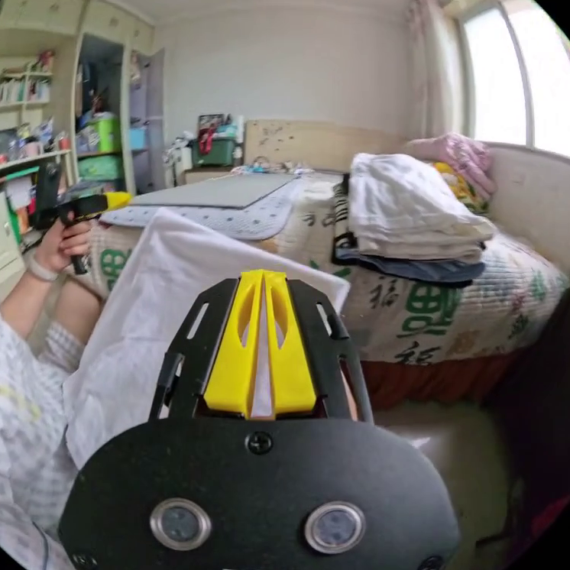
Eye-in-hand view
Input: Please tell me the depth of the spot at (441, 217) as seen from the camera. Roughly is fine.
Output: about 15 in
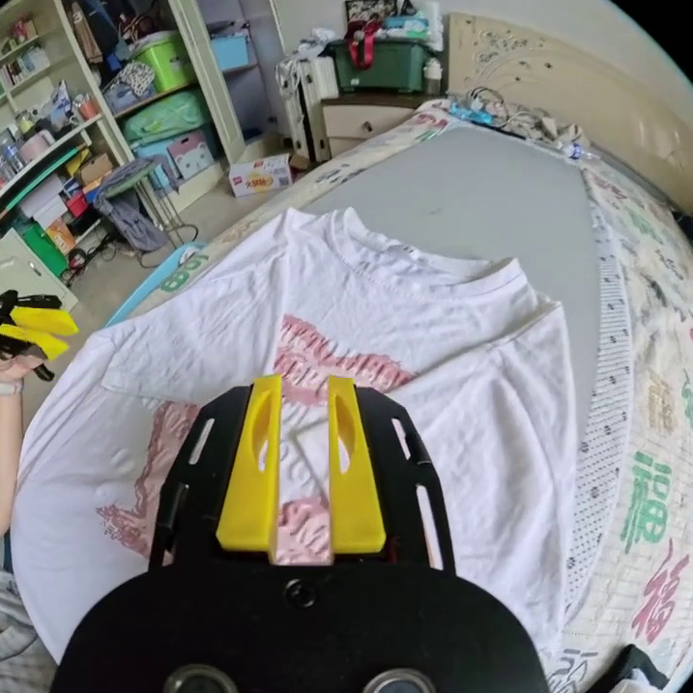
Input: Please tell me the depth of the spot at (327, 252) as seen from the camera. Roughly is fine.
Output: about 16 in
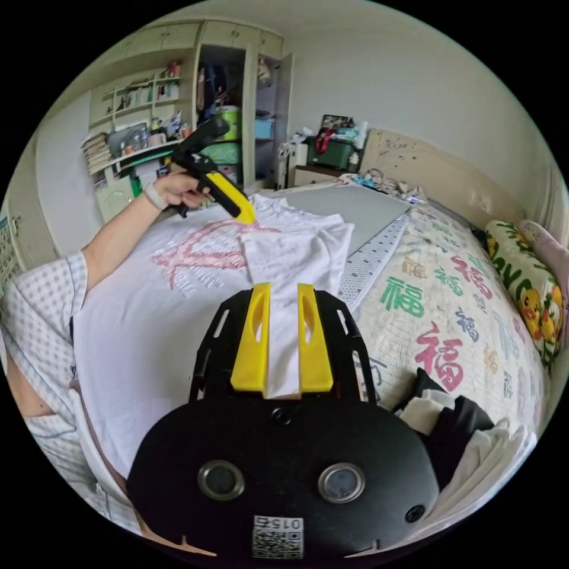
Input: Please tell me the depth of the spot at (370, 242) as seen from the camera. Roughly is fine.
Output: about 19 in
